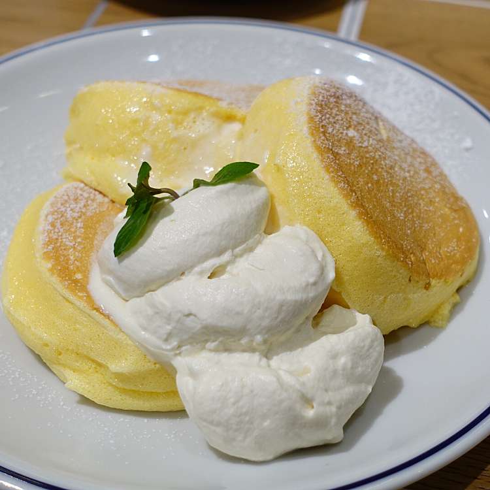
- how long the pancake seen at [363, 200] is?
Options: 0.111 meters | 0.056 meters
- 0.111 meters
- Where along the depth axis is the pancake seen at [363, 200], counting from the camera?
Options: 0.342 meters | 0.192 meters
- 0.342 meters
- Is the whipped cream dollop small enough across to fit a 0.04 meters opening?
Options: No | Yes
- No
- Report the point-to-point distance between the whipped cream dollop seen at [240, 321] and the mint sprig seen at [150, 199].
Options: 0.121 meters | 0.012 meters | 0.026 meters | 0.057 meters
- 0.057 meters
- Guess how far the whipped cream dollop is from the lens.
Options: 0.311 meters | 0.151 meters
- 0.311 meters
